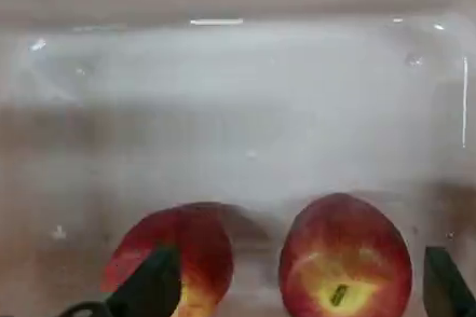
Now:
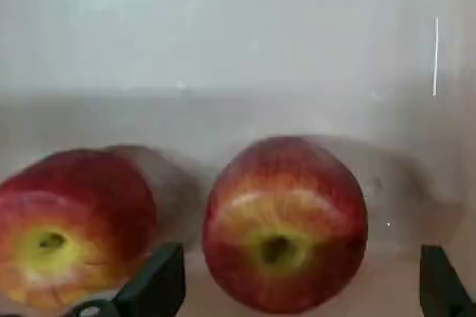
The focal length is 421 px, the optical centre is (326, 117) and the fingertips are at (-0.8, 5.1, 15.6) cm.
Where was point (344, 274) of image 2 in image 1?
[396, 313]
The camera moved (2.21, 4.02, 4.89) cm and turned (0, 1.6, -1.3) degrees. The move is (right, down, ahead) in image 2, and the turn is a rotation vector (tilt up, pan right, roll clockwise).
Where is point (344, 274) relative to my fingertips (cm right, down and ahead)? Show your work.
In image 1: (396, 313)
Lens distortion: small
Corrected for the turn = (396, 313) rotated by (0, -1.6, 1.3) degrees = (380, 314)
Disparity in y = 314 - 274 = 40 px
Pixels from centre = 314 - 117 = 197 px
Depth = (focal length * move down - pixels from centre * move ahead) / disparity = (421 * 4.02 - 197 * 4.89) / 40 = (1692.42 - 963.33) / 40 = 729.09 / 40 = 18.2 cm
Right of the camera = (x - centre x) * depth / focal length = (344 - 326) * 18.2 / 421 = 0.8 cm
Down from the camera = (y - centre y) * depth / focal length = (274 - 117) * 18.2 / 421 = 6.8 cm
Offset = (right, down, depth) - fingertips = (0.8, 6.8, 18.2) - (-0.8, 5.1, 15.6) = (1.6, 1.7, 2.6) cm
Would the fingertips close on that exact spot? no
